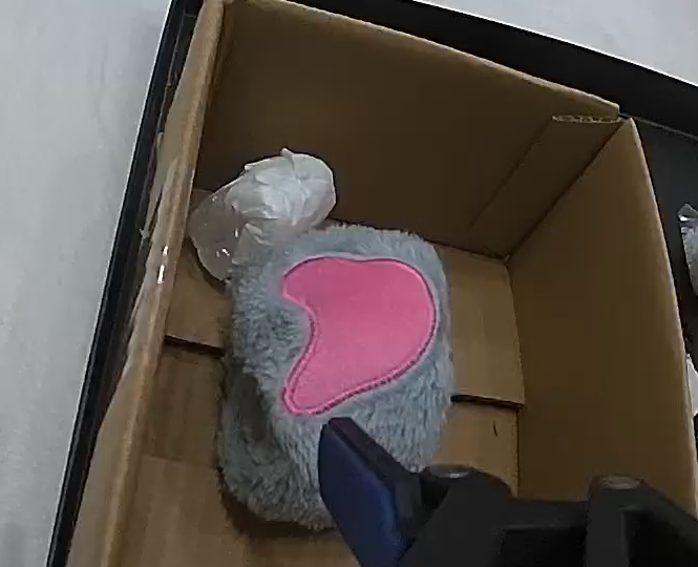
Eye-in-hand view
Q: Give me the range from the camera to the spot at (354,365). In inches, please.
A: 8 inches.
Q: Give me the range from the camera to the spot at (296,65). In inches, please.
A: 9 inches.
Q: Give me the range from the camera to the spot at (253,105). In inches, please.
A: 10 inches.
